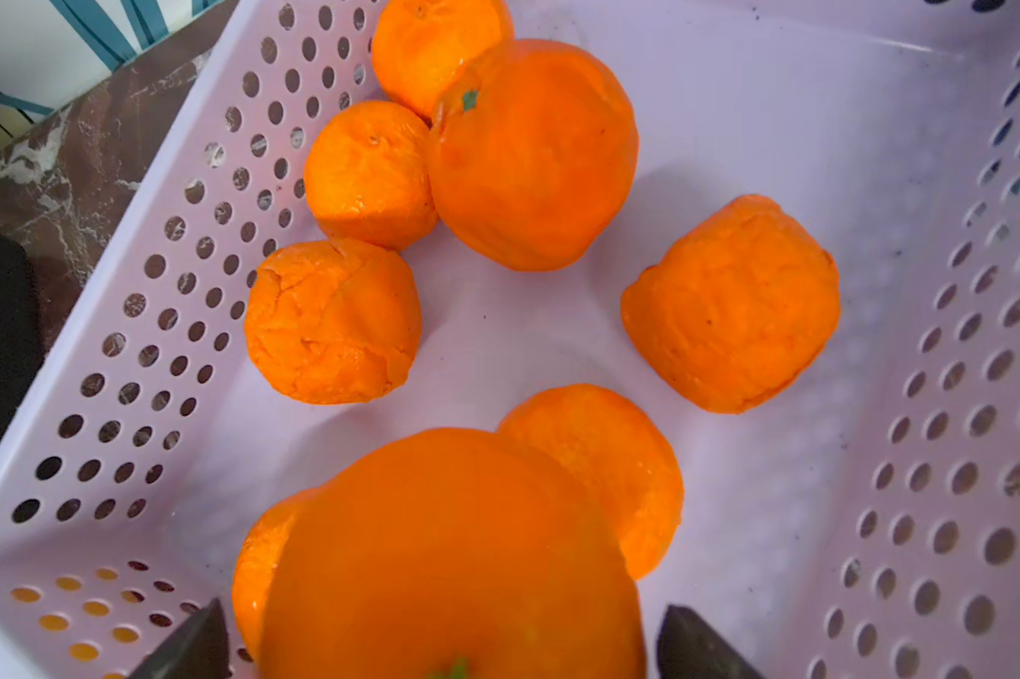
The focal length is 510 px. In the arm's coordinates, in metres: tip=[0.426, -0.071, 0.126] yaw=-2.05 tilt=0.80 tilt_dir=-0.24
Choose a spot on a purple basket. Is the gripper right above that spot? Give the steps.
Purple basket: pixel (985, 366)
Spot straight below the gripper: (441, 634)
Error right in the image ≈ 0.135 m
Error up in the image ≈ 0.057 m
Image right, in the arm's axes = (cos(yaw), sin(yaw)) = (cos(-2.05), sin(-2.05)) = (-0.461, -0.887)
Image up, in the arm's axes = (-sin(yaw), cos(yaw)) = (0.887, -0.461)
Move = error right · image right + error up · image up = 0.135 · (-0.461, -0.887) + 0.057 · (0.887, -0.461) = (-0.012, -0.146) m
New position = tip + move = (0.426, -0.071) + (-0.012, -0.146) = (0.414, -0.217) m
Length of the move = √((-0.012)² + (-0.146)²) = 0.146 m
Lined up (within 0.02 m)? 0.146 ≥ 0.02, so no
